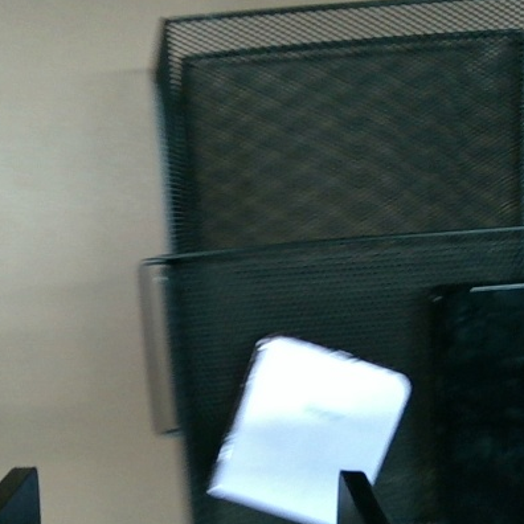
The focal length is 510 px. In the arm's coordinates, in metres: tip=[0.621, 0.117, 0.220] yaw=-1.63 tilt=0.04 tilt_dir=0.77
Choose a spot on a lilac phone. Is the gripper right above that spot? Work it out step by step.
Lilac phone: at (310, 432)
Going straight down, the gripper lands at: (209, 394)
Gap right in the image ≈ 0.050 m
Gap up in the image ≈ -0.013 m
Image right, in the arm's axes = (cos(yaw), sin(yaw)) = (cos(-1.63), sin(-1.63)) = (-0.059, -0.998)
Image up, in the arm's axes = (-sin(yaw), cos(yaw)) = (0.998, -0.059)
Move = gap right · image right + gap up · image up = 0.050 · (-0.059, -0.998) + (-0.013) · (0.998, -0.059) = (-0.016, -0.049) m
New position = tip + move = (0.621, 0.117) + (-0.016, -0.049) = (0.605, 0.068) m
Distance to move = √((-0.016)² + (-0.049)²) = 0.052 m
Lined up (within 0.02 m)? 0.052 ≥ 0.02, so no
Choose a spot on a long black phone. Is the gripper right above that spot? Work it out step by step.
Long black phone: at (508, 429)
Going straight down, the gripper lands at: (209, 394)
Gap right in the image ≈ 0.147 m
Gap up in the image ≈ -0.013 m
Image right, in the arm's axes = (cos(yaw), sin(yaw)) = (cos(-1.63), sin(-1.63)) = (-0.059, -0.998)
Image up, in the arm's axes = (-sin(yaw), cos(yaw)) = (0.998, -0.059)
Move = gap right · image right + gap up · image up = 0.147 · (-0.059, -0.998) + (-0.013) · (0.998, -0.059) = (-0.022, -0.146) m
New position = tip + move = (0.621, 0.117) + (-0.022, -0.146) = (0.599, -0.029) m
Distance to move = √((-0.022)² + (-0.146)²) = 0.148 m
Lined up (within 0.02 m)? 0.148 ≥ 0.02, so no
